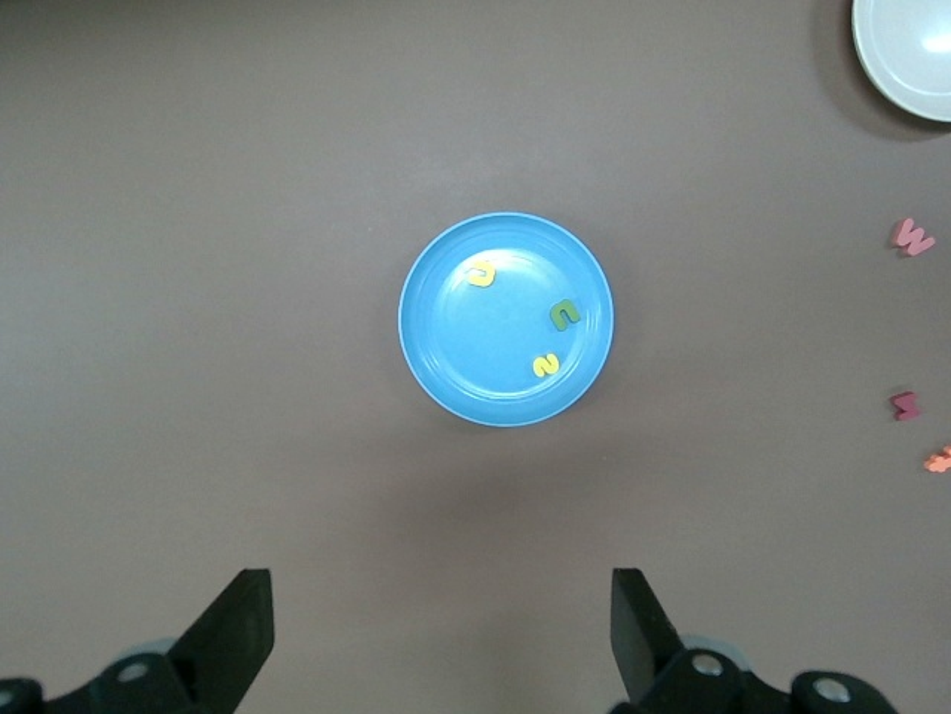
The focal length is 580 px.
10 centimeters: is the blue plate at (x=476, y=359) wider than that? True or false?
true
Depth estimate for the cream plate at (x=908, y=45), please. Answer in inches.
around 19.8 inches
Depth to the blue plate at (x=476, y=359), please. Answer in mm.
around 555 millimeters
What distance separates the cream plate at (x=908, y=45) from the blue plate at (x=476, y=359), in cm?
around 47.3 centimeters
